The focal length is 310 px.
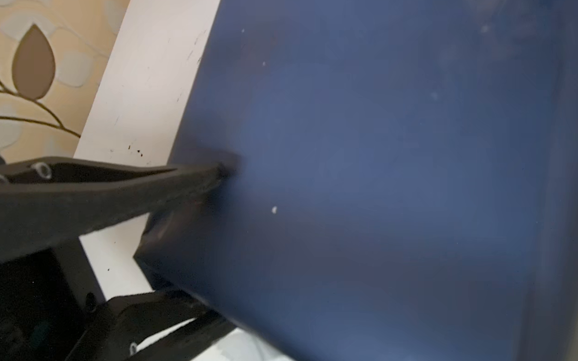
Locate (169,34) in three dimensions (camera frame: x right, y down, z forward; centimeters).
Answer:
(-14.7, -16.4, 38.2)

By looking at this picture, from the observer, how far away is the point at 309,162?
0.09 metres

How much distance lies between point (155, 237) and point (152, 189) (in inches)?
1.36

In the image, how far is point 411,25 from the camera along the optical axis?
8.4cm

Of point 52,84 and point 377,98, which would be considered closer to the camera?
point 377,98

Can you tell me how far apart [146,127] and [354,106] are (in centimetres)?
31.4

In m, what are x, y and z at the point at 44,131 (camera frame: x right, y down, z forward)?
(-0.435, -0.081, 0.525)

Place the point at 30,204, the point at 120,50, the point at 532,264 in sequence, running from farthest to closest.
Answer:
1. the point at 120,50
2. the point at 30,204
3. the point at 532,264

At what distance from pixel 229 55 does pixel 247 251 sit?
3.18 inches

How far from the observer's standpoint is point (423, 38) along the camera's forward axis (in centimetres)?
8.0

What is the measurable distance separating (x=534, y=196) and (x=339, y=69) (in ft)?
0.19

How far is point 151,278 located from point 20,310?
0.04 metres

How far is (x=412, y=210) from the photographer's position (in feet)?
0.22

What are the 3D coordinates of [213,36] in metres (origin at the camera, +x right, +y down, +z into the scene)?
(-0.035, -0.060, 0.144)

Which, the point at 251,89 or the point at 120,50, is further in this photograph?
the point at 120,50

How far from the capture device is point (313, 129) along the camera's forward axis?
0.09m

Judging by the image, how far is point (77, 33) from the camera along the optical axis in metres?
0.54

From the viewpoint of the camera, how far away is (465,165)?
6.4cm

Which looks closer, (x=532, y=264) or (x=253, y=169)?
(x=532, y=264)

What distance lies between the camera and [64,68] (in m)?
0.54

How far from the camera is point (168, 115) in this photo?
317 mm

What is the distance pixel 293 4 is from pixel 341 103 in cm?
4.9

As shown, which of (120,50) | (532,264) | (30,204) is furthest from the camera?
(120,50)
